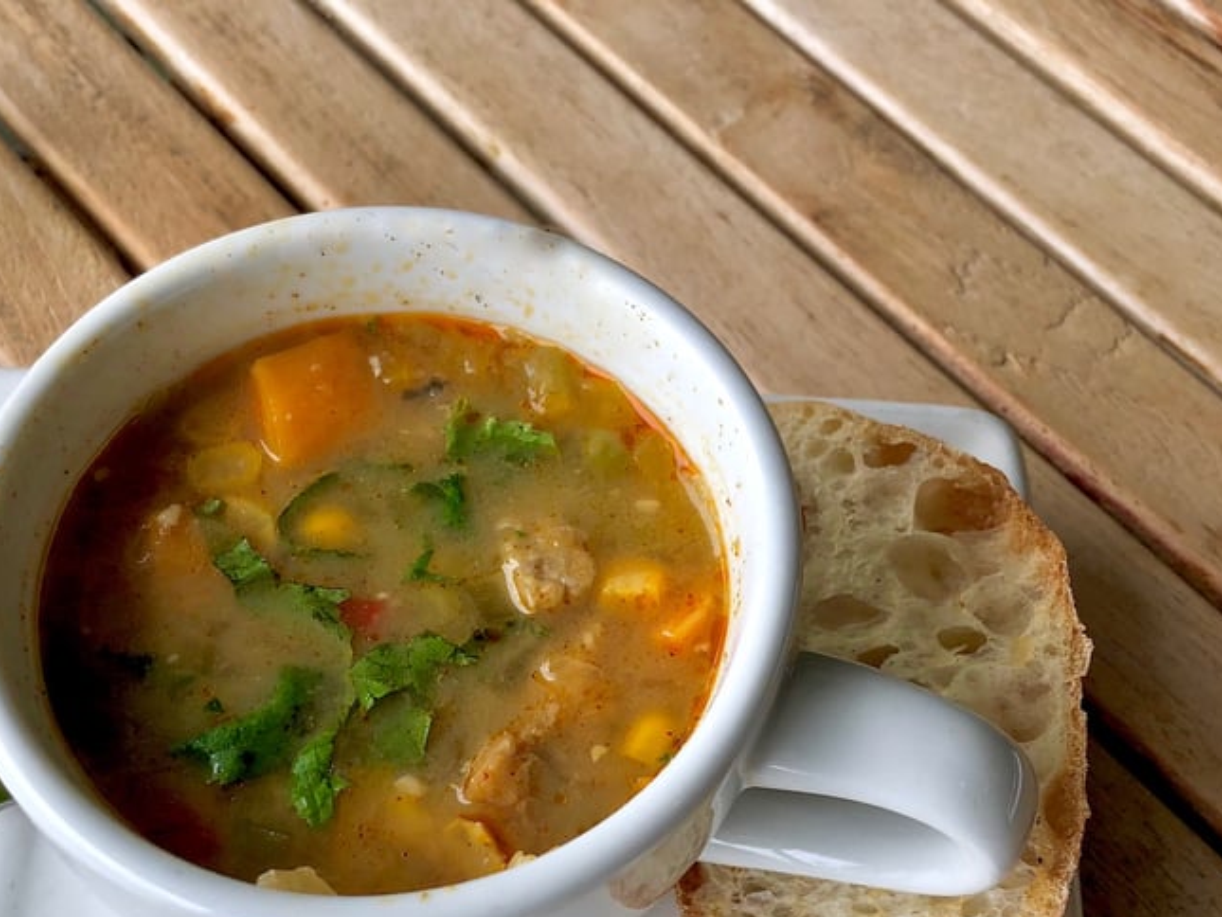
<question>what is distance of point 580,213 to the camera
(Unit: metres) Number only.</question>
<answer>0.462</answer>
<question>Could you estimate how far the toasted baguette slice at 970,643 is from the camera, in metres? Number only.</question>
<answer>0.379</answer>
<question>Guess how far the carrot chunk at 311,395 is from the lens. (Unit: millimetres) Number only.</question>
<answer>357</answer>
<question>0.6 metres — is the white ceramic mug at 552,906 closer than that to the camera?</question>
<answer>yep</answer>
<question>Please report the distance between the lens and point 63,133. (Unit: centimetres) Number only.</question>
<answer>48.3</answer>
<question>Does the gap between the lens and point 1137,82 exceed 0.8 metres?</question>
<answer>nope</answer>
